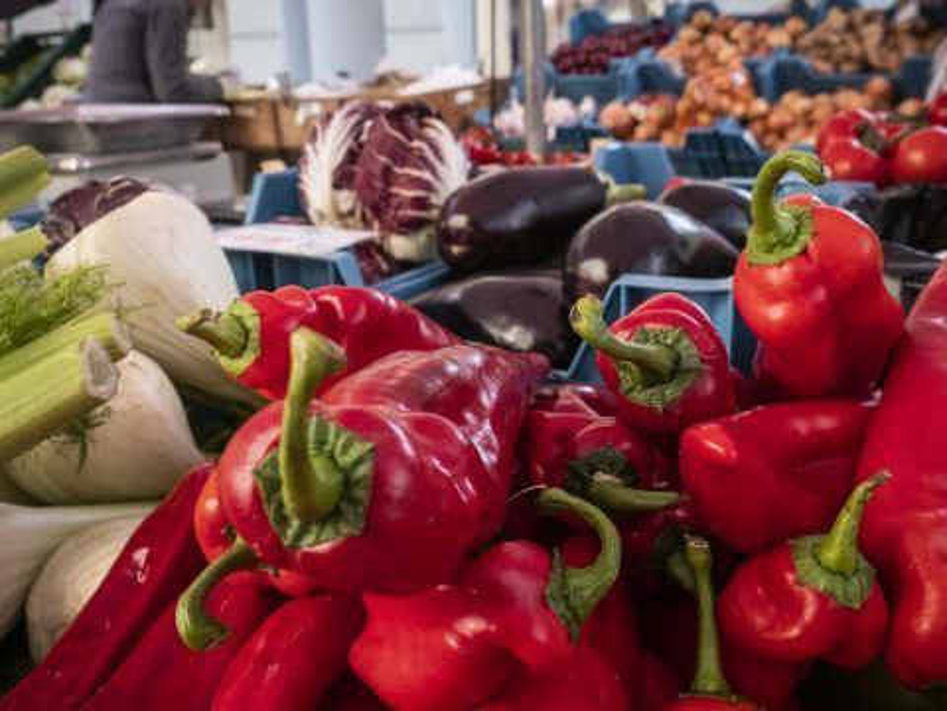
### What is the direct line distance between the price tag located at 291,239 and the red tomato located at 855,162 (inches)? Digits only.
28.4

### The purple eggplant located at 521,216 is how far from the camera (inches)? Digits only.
54.2

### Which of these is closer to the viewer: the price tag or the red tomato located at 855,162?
price tag

